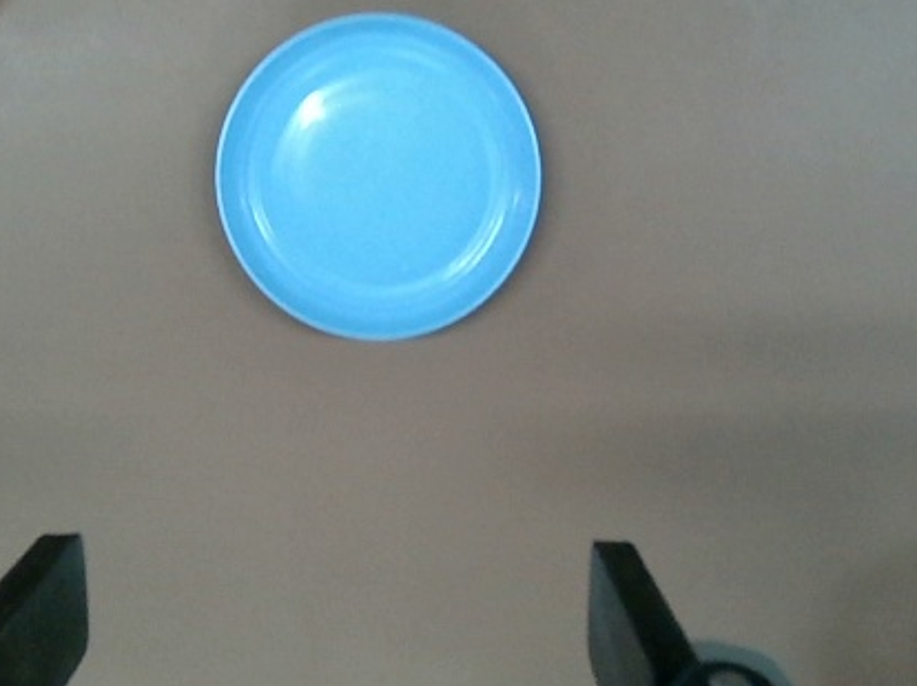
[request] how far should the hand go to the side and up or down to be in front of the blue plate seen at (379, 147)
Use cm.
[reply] 0.0 right; 8.0 up
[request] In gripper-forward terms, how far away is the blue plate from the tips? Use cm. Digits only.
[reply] 38.6
